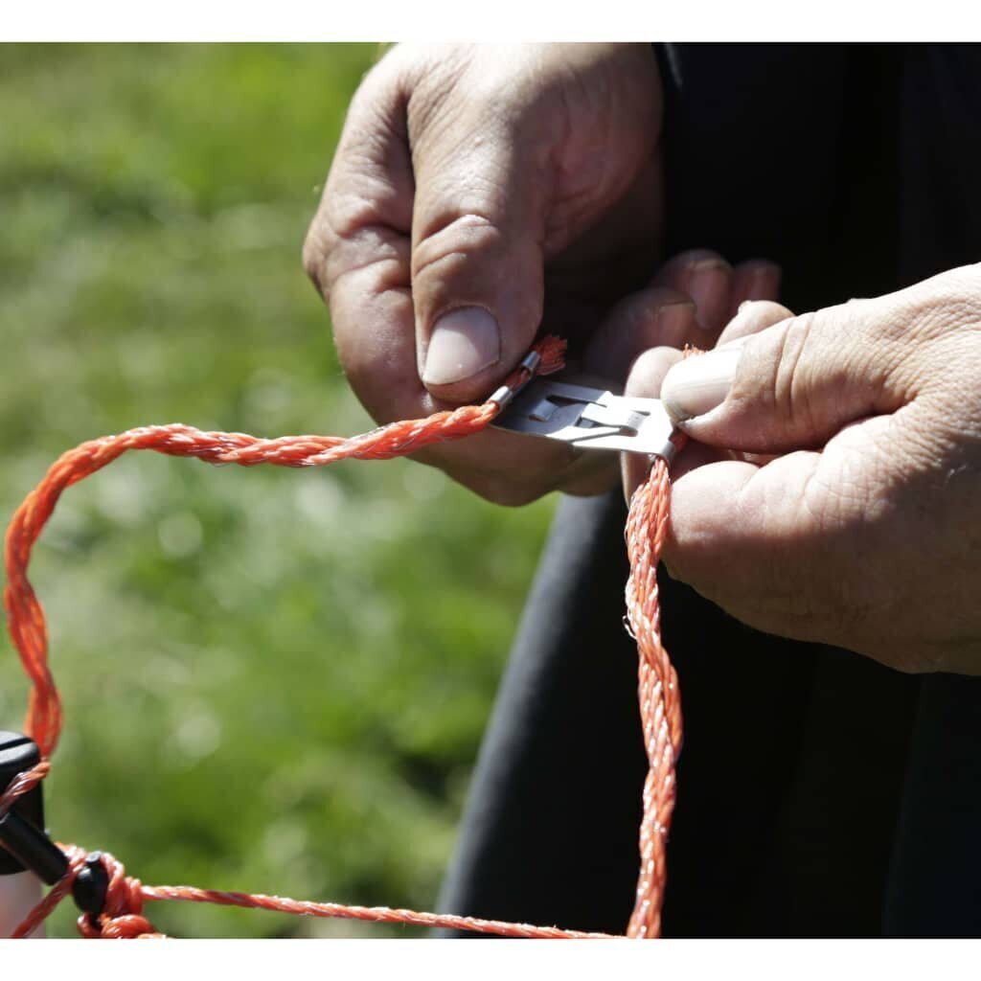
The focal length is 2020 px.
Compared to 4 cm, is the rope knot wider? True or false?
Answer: false
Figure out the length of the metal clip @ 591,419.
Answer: approx. 3.6 cm
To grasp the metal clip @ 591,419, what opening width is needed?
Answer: approx. 1.2 cm
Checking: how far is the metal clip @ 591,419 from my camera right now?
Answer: approx. 41.2 cm
